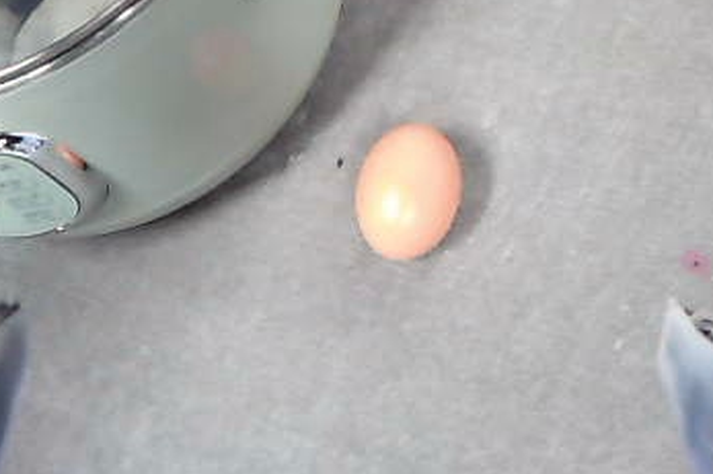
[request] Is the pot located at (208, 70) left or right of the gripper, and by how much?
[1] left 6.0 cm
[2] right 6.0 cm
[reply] [1]
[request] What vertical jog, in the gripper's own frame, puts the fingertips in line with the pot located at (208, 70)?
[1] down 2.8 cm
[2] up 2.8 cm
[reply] [1]
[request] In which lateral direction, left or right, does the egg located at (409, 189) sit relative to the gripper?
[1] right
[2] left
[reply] [1]
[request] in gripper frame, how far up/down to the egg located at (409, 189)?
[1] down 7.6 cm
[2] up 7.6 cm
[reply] [1]
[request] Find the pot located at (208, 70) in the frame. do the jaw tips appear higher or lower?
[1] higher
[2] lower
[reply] [2]
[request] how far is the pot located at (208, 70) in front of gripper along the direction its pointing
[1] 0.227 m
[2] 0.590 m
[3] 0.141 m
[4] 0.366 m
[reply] [1]
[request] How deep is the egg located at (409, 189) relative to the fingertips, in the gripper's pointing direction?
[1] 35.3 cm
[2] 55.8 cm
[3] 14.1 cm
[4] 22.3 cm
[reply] [4]
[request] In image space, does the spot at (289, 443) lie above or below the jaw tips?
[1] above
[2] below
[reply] [2]
